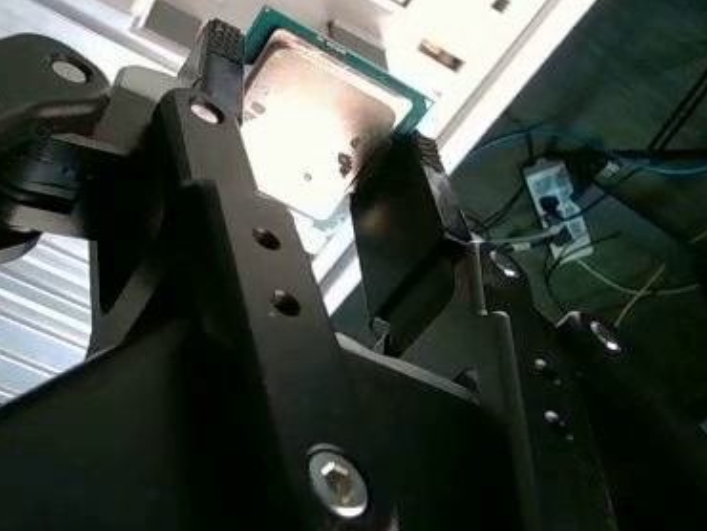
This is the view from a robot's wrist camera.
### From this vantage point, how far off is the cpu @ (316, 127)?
14.7 centimetres, roughly.

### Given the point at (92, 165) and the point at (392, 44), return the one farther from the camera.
The point at (392, 44) is farther.

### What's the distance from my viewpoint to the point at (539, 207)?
148.8 centimetres or so.

